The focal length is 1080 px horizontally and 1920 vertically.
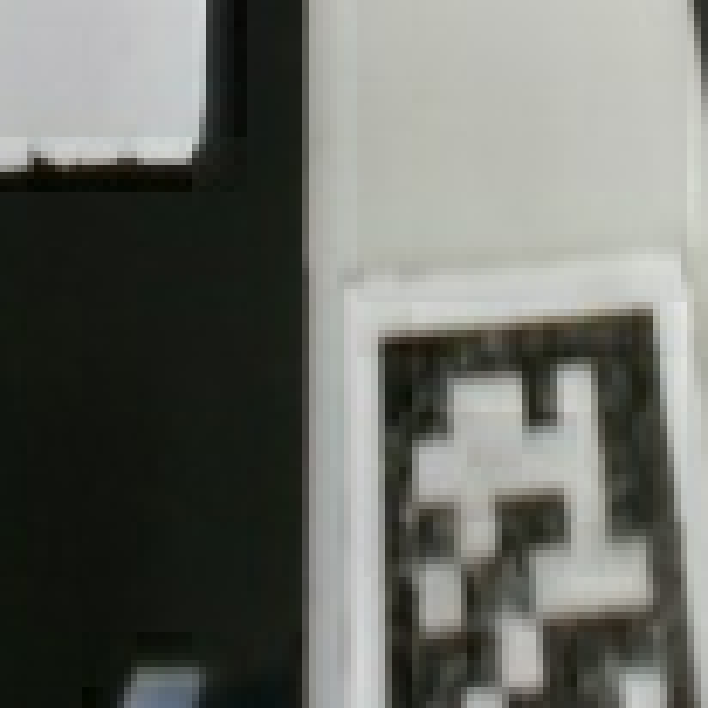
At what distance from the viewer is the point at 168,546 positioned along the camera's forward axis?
18.5 centimetres

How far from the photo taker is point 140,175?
20.1 cm

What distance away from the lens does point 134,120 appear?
0.668ft

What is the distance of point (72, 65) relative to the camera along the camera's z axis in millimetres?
206

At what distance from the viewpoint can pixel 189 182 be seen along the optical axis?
20.1 centimetres

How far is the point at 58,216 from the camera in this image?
0.199m

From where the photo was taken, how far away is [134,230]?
199 mm

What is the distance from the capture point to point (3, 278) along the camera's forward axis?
19.6 cm

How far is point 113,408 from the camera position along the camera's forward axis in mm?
190
